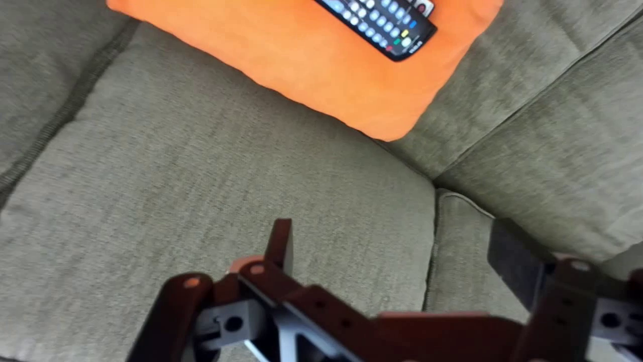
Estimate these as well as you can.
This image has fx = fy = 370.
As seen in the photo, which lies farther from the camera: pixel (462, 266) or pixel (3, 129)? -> pixel (462, 266)
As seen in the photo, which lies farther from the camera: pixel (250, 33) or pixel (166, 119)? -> pixel (166, 119)
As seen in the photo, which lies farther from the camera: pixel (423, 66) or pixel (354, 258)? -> pixel (354, 258)
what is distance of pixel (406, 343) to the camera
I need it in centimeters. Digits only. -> 7.9
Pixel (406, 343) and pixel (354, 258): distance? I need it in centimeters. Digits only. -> 42.2
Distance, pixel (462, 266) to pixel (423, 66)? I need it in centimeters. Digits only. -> 36.1
